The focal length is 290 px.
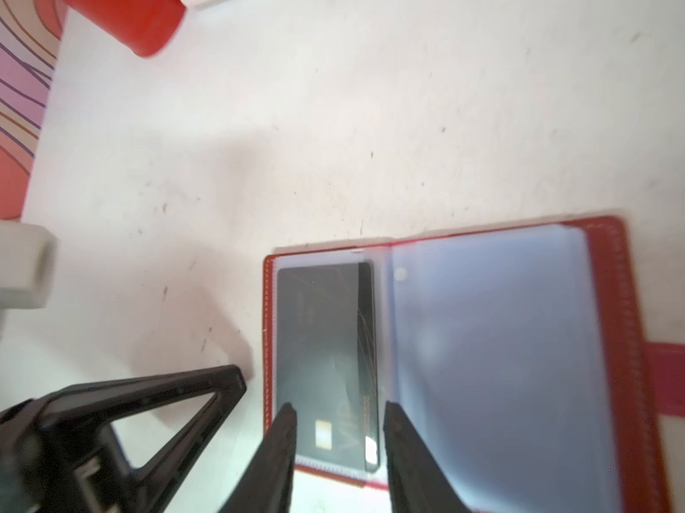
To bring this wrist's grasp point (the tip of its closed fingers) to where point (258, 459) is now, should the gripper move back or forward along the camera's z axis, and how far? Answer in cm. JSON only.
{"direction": "back", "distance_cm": 2.5}

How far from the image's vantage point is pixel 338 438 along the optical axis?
0.455 ft

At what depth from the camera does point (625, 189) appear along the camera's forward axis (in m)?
0.11

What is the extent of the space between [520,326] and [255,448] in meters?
0.15

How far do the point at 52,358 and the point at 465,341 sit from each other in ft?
1.27

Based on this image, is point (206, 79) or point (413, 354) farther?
point (206, 79)

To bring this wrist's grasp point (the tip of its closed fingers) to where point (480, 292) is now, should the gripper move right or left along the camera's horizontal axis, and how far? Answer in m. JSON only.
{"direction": "right", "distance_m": 0.060}

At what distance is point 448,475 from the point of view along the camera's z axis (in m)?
0.12

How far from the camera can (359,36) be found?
0.17 m

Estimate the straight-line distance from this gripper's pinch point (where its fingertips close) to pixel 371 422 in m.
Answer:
0.05

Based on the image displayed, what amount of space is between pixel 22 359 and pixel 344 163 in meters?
0.42

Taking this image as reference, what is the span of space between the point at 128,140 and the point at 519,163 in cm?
31.8

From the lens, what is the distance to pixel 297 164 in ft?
0.57

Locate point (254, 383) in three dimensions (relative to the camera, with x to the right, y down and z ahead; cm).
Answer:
(-5.3, 7.0, 17.0)

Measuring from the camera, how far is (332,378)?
143 mm

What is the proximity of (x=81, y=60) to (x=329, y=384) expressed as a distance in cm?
45.8

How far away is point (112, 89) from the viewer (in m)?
0.29

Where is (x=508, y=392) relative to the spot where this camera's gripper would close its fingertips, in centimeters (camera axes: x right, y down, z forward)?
(6.7, 0.0, 2.1)

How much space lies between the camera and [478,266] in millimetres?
126

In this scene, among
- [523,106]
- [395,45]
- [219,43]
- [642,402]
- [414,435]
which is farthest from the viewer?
[219,43]

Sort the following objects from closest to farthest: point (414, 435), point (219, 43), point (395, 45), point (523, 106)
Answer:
point (414, 435)
point (523, 106)
point (395, 45)
point (219, 43)

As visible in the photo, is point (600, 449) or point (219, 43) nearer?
point (600, 449)

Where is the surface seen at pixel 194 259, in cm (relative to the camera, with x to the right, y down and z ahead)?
(-10.7, 0.2, 20.5)

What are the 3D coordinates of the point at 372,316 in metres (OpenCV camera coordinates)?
(0.014, 0.027, 0.138)

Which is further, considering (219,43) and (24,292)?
(219,43)

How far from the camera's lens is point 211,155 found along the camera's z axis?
21.1cm

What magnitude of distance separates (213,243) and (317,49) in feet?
0.45
